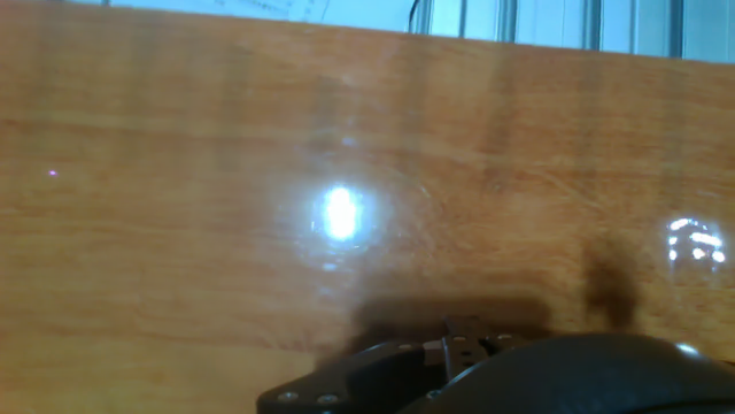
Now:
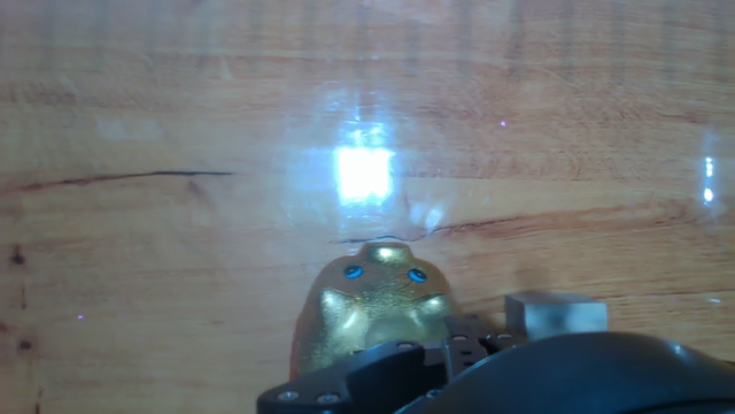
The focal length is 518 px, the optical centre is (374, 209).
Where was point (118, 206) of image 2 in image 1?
out of view
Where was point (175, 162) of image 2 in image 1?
out of view
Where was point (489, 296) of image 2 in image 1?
out of view
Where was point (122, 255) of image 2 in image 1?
out of view
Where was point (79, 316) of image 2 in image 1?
out of view
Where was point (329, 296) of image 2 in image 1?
out of view
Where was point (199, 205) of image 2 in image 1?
out of view
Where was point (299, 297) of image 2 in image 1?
out of view
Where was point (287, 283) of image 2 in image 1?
out of view
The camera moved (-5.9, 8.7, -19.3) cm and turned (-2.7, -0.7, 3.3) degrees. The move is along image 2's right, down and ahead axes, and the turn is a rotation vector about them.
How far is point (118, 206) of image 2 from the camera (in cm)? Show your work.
In image 1: out of view, so can't triangulate
Depth ≈ 44.8 cm
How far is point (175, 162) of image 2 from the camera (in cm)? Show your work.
In image 1: out of view, so can't triangulate
Depth ≈ 45.0 cm
